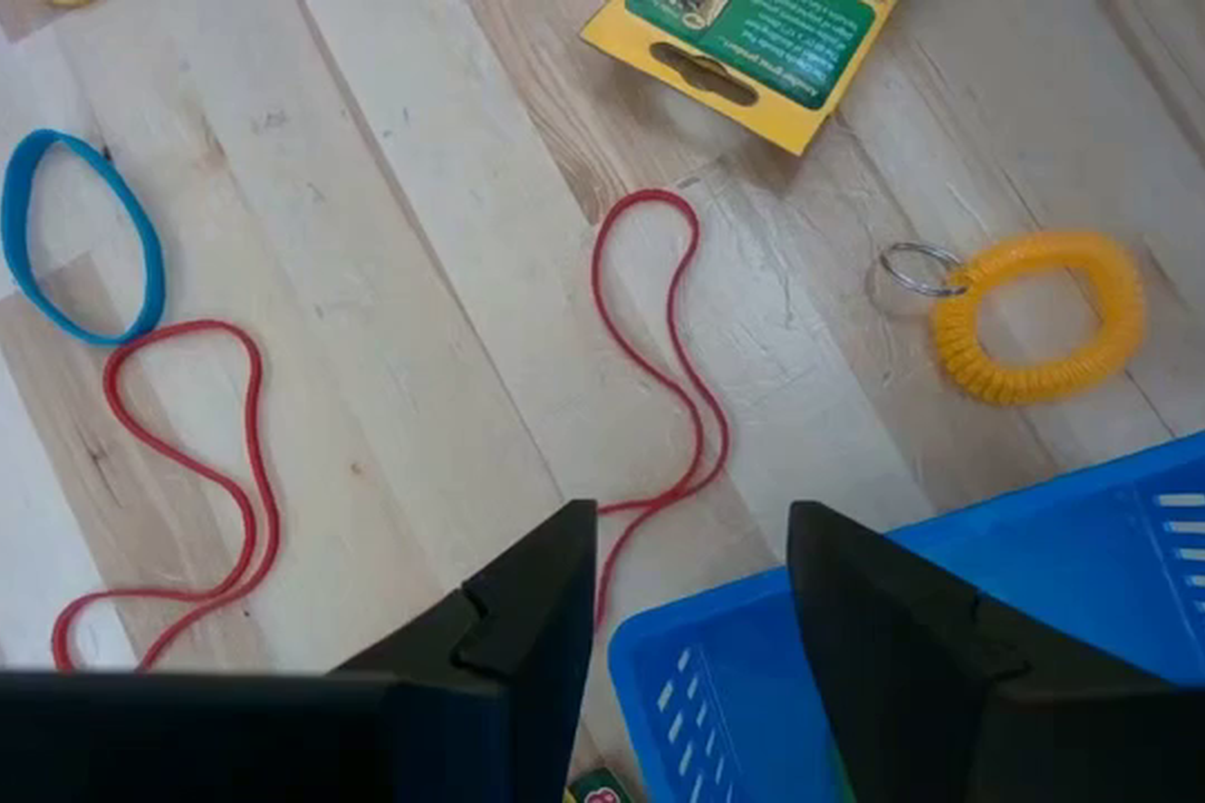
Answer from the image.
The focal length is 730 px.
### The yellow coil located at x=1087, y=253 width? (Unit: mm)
56

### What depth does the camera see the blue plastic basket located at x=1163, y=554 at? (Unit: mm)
189

